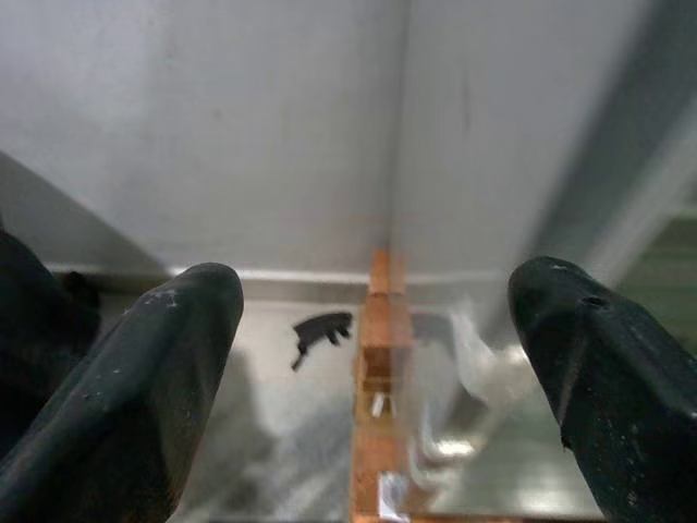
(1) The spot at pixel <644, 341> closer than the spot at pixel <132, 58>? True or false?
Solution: True
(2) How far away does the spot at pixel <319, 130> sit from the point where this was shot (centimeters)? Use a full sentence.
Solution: The spot at pixel <319, 130> lies at roughly 62.0cm from the camera.
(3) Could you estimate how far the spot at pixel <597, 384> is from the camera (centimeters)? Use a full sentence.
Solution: The estimated depth of the spot at pixel <597, 384> from the camera is 7.0cm.
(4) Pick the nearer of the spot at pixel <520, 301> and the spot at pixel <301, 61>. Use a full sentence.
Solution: Between the spot at pixel <301, 61> and the spot at pixel <520, 301>, the nearer to the camera turns out to be the spot at pixel <520, 301>.
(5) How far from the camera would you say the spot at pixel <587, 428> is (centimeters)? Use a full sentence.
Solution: The camera is separated from the spot at pixel <587, 428> by 7.3cm.
